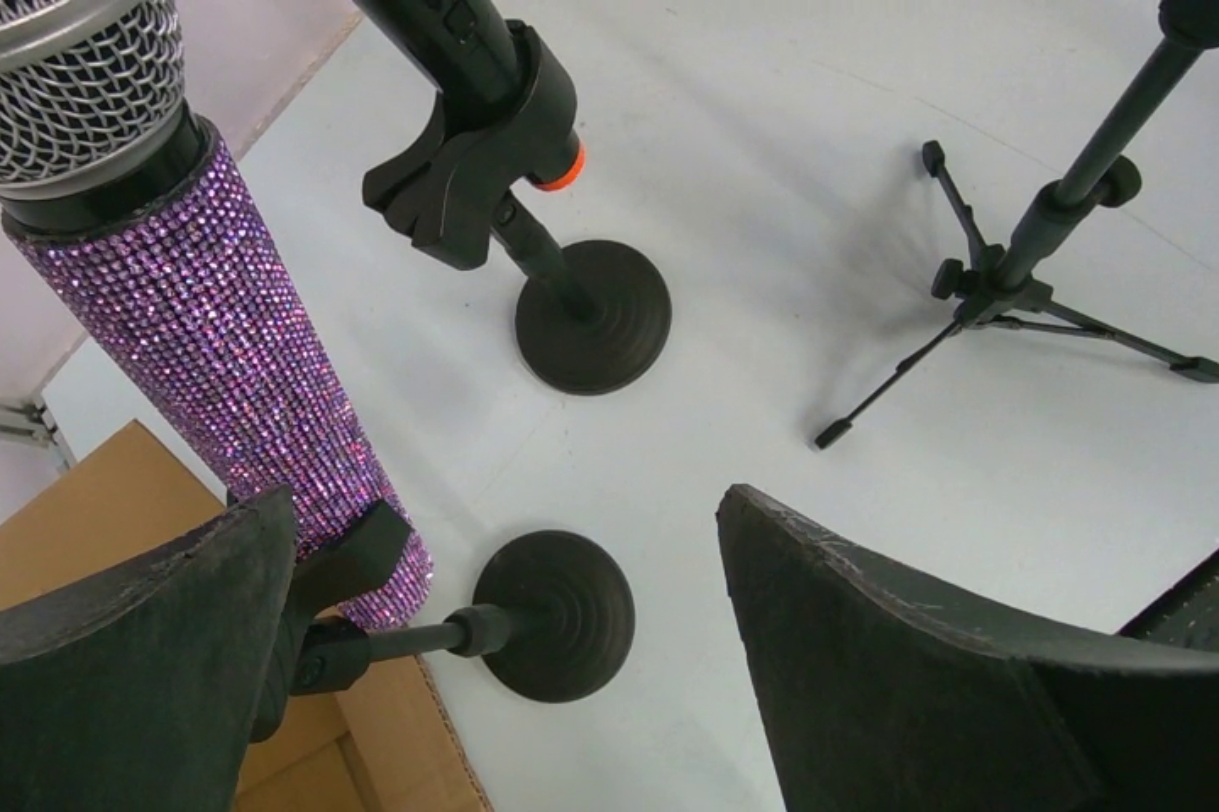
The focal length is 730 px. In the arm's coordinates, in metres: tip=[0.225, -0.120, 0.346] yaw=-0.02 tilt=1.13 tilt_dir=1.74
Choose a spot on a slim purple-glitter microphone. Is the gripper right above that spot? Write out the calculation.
Slim purple-glitter microphone: at (26, 88)
Where the gripper would land: (712, 548)
Offset right in the picture ≈ -0.035 m
Offset up in the picture ≈ 0.048 m
Picture right, in the arm's axes = (cos(yaw), sin(yaw)) = (cos(-0.02), sin(-0.02)) = (1.000, -0.020)
Picture up, in the arm's axes = (-sin(yaw), cos(yaw)) = (0.020, 1.000)
Move = offset right × picture right + offset up × picture up = -0.035 × (1.000, -0.020) + 0.048 × (0.020, 1.000) = (-0.034, 0.049) m
Goal = tip + move = (0.225, -0.120) + (-0.034, 0.049) = (0.191, -0.071) m
Length of the move = √((-0.034)² + 0.049²) = 0.060 m
Lined up (within 0.02 m)? 0.060 ≥ 0.02, so no
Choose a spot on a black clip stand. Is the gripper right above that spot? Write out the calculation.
Black clip stand: at (999, 288)
Where the gripper would land: (712, 548)
Offset right in the picture ≈ 0.157 m
Offset up in the picture ≈ 0.121 m
Picture right, in the arm's axes = (cos(yaw), sin(yaw)) = (cos(-0.02), sin(-0.02)) = (1.000, -0.020)
Picture up, in the arm's axes = (-sin(yaw), cos(yaw)) = (0.020, 1.000)
Move = offset right × picture right + offset up × picture up = 0.157 × (1.000, -0.020) + 0.121 × (0.020, 1.000) = (0.159, 0.118) m
Goal = tip + move = (0.225, -0.120) + (0.159, 0.118) = (0.384, -0.002) m
Length of the move = √(0.159² + 0.118²) = 0.198 m
Lined up (within 0.02 m)? 0.198 ≥ 0.02, so no
